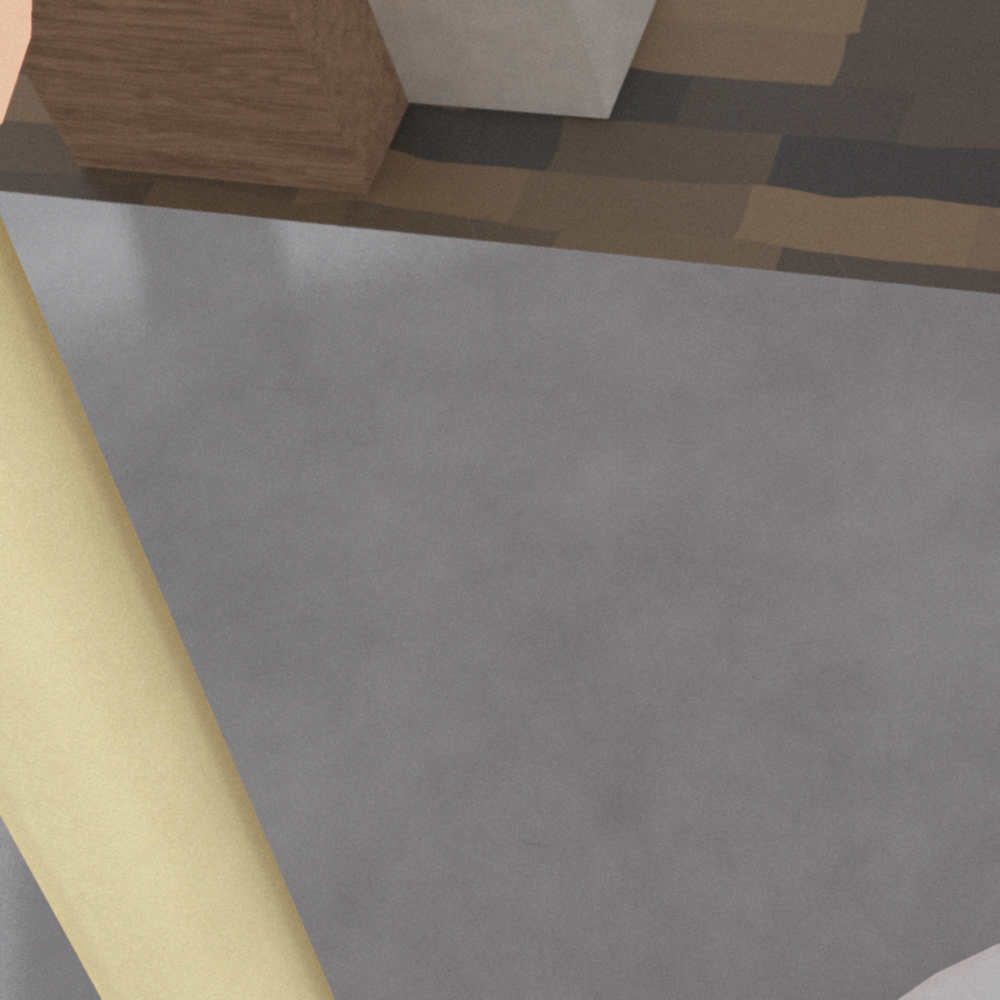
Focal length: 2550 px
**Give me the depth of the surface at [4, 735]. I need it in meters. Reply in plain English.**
About 0.404 m.

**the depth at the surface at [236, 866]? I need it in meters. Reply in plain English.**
Approximately 0.449 m.

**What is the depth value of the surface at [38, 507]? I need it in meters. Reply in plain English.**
0.373 m, roughly.

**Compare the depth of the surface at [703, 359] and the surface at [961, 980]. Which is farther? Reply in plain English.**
Probably the surface at [703, 359].

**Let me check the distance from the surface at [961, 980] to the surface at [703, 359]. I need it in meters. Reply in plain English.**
The distance is about 0.254 m.

